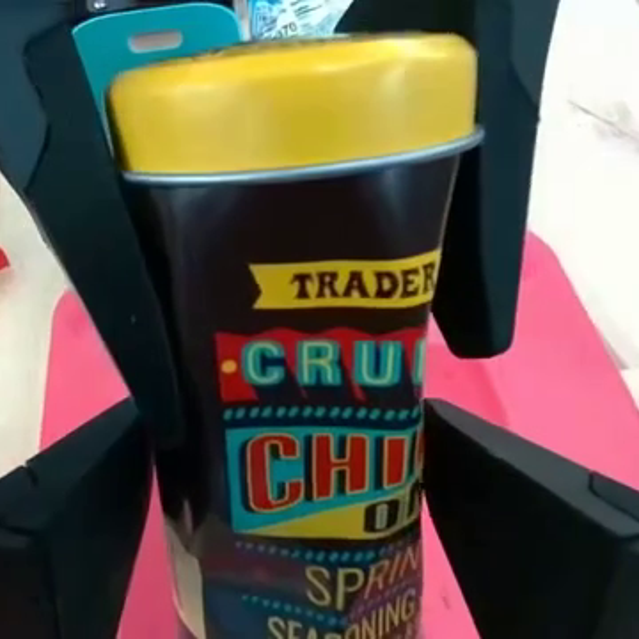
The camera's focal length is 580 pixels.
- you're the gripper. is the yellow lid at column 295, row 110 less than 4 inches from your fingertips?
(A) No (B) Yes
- B
